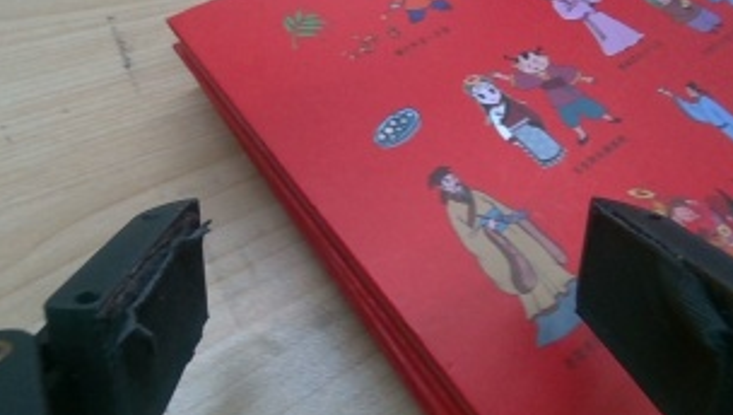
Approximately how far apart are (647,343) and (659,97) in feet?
0.298

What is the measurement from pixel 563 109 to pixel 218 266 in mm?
101

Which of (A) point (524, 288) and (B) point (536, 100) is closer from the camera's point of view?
(A) point (524, 288)

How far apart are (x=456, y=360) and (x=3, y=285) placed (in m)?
0.120

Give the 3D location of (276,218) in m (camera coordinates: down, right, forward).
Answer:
(0.003, -0.027, 0.154)

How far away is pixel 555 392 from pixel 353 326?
0.059 m

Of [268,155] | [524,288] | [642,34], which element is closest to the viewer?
[524,288]

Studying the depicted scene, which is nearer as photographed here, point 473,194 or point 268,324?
point 473,194

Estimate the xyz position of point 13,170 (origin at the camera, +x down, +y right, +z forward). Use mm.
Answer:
(-11, -107, 152)

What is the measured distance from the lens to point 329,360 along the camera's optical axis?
135mm

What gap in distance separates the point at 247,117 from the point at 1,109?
93 millimetres

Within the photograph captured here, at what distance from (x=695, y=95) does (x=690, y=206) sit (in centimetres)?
4.9

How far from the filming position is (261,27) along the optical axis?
0.149 m

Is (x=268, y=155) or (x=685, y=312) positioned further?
(x=268, y=155)

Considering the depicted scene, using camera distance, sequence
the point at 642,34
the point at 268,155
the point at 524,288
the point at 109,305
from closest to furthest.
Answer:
the point at 109,305 → the point at 524,288 → the point at 268,155 → the point at 642,34

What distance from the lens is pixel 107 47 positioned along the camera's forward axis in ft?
0.598

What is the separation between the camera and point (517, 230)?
0.364ft

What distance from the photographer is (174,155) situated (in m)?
0.161

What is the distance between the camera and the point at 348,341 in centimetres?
13.8

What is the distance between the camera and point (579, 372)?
0.317ft

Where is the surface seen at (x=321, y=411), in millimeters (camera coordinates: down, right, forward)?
(50, -11, 128)

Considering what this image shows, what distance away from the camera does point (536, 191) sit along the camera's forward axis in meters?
0.118

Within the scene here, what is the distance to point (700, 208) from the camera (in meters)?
0.122
